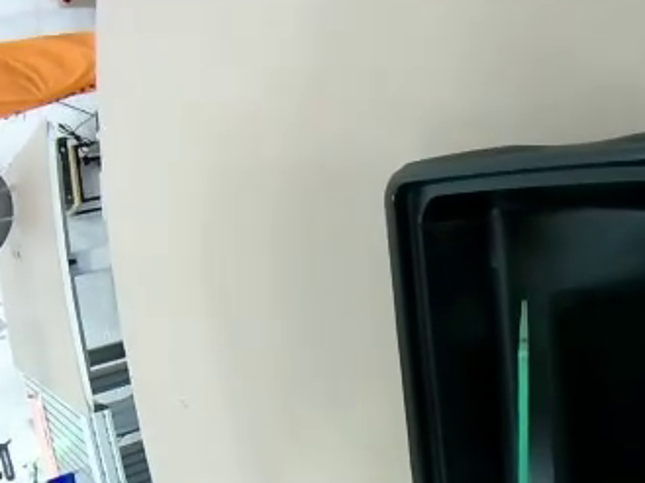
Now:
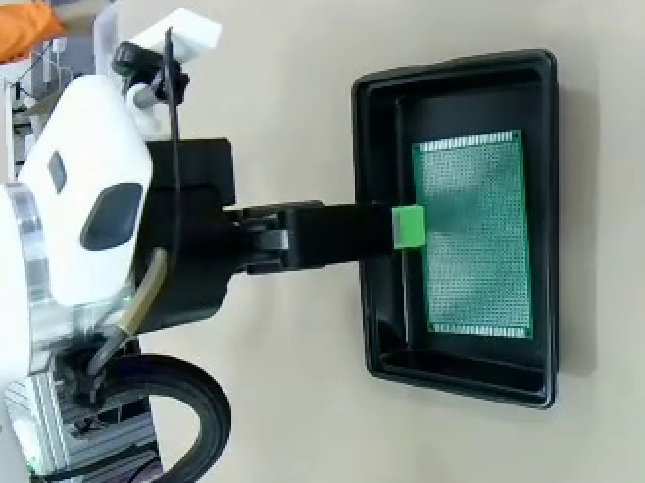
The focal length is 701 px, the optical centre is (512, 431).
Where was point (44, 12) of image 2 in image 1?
hidden
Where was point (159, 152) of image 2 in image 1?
out of view
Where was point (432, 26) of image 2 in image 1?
[562, 43]
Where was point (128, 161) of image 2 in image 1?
out of view
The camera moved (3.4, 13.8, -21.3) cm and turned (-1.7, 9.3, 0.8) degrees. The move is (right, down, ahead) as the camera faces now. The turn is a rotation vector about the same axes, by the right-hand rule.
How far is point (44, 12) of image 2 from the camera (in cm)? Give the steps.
Same point in image 1: hidden, so can't triangulate
Depth: about 168.3 cm
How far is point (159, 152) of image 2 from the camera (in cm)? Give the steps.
Same point in image 1: out of view, so can't triangulate
Depth: about 25.8 cm
